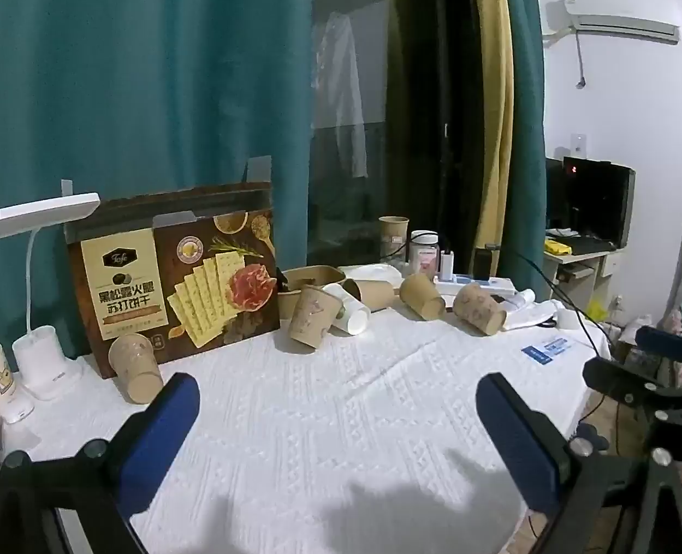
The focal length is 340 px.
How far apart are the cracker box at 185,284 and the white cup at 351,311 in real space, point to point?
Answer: Approx. 10.7 in
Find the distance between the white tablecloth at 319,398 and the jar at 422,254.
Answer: Approx. 18.9 in
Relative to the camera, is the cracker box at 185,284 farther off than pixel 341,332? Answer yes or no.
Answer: No
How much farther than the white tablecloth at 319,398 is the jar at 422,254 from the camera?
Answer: Approx. 14.5 in
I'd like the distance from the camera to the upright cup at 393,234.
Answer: Approx. 31.8 in
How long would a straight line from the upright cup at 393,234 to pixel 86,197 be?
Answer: Approx. 26.0 in
